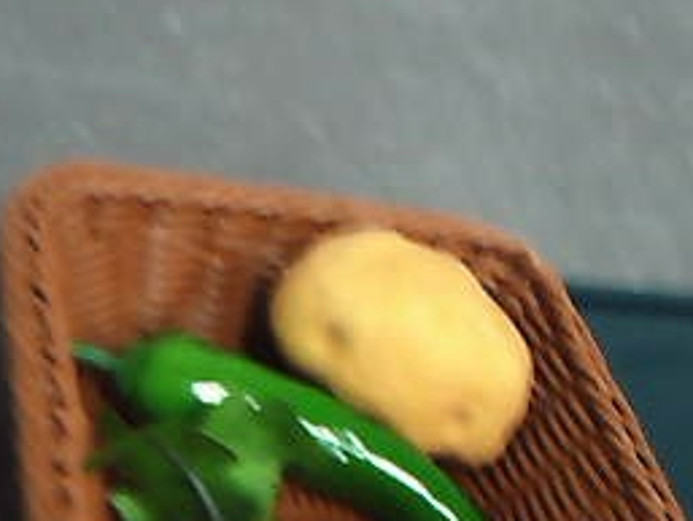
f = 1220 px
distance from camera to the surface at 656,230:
24 inches
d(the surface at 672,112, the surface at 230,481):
18 inches
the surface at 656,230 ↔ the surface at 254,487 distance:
13 inches
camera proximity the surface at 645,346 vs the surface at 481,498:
the surface at 481,498
